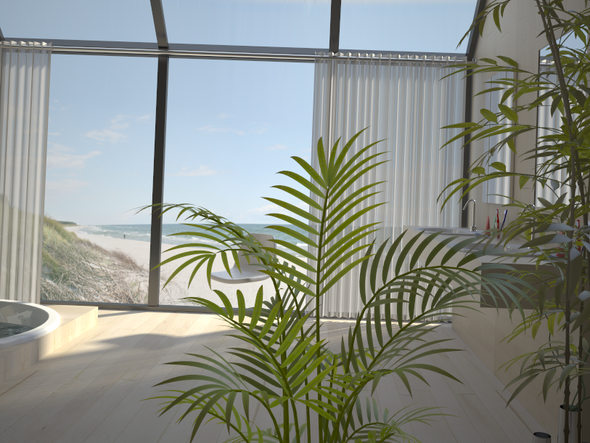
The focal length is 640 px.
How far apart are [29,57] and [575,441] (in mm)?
4627

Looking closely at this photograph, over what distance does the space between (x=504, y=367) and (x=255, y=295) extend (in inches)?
483

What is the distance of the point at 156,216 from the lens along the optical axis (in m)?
5.20

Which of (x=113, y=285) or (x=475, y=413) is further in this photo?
(x=113, y=285)

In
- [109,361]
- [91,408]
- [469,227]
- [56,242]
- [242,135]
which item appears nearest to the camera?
[91,408]

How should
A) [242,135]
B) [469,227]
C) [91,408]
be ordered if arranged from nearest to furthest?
[91,408], [469,227], [242,135]

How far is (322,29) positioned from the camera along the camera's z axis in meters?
15.2

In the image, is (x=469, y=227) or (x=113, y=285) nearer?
(x=469, y=227)

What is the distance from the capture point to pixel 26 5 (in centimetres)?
1362

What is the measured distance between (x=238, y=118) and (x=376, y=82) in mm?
10620

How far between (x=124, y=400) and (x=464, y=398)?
1.68m

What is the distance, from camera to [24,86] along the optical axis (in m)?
5.11

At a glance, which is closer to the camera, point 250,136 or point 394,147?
point 394,147

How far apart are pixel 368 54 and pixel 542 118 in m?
1.98

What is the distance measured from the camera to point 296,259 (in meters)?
1.34

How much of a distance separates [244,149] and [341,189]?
1425cm

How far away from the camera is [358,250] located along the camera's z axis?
139cm

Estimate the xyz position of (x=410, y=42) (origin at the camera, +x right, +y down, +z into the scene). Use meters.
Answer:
(2.72, -4.21, 14.82)

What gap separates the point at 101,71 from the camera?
47.7ft

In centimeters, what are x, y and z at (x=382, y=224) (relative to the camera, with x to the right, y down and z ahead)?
(68, 2, 501)

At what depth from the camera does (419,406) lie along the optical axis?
125 inches

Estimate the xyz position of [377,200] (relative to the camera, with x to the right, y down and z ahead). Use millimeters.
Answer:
(652, -164, 5045)

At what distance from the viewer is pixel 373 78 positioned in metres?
4.98
